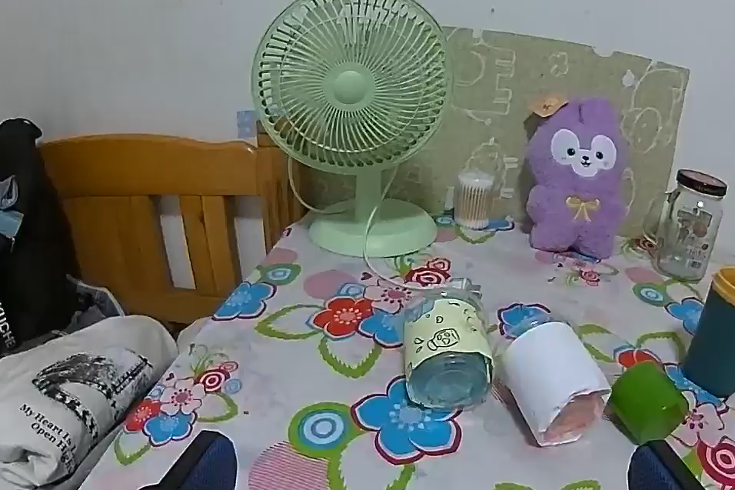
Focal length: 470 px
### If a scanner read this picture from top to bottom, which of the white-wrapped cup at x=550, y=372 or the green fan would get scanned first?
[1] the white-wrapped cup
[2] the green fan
2

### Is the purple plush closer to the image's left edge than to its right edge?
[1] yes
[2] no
2

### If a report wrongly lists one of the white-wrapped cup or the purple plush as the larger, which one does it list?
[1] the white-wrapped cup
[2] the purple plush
1

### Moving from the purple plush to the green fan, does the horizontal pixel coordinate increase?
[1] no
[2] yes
1

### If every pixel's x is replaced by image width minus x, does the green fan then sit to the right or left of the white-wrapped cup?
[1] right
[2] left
1

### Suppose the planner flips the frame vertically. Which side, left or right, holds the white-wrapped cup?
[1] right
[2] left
1

